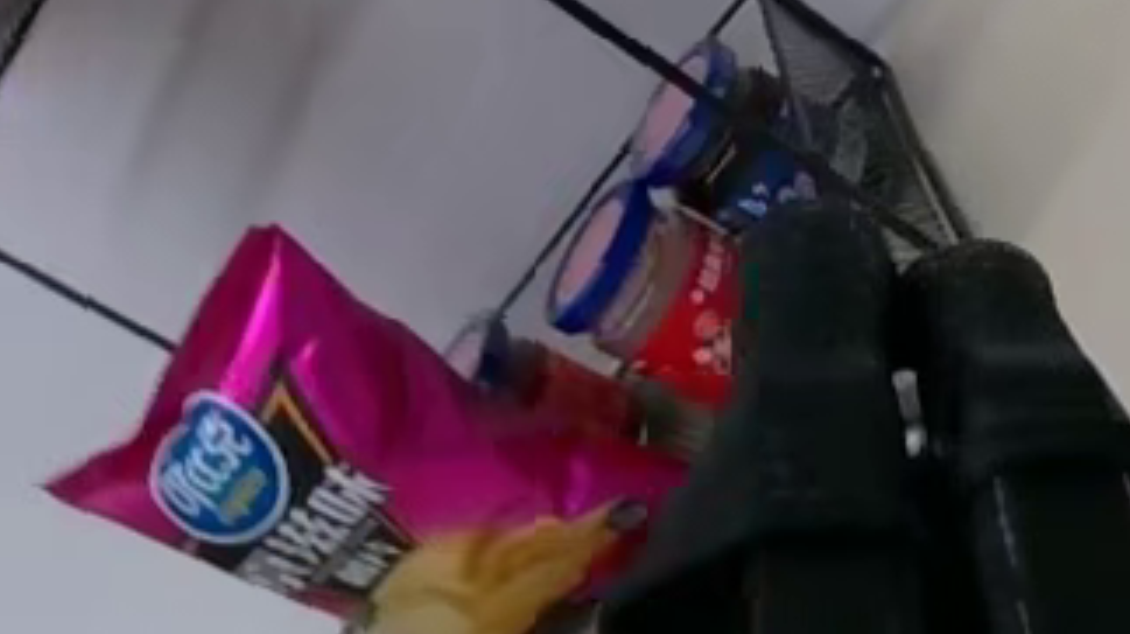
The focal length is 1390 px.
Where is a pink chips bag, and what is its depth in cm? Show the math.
Position in the image: (313, 453)
Edge pixels: (168, 363), (564, 594)
Size in the image = sqrt((564 - 168)^2 + (594 - 363)^2) = 458 px
Actual size: about 15.7 cm
Depth = focal length * actual size / size in the image = 1390 * 15.7 / 458 = 47.6 cm
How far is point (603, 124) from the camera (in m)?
0.63
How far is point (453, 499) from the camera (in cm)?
45.7
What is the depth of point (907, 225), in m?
0.45
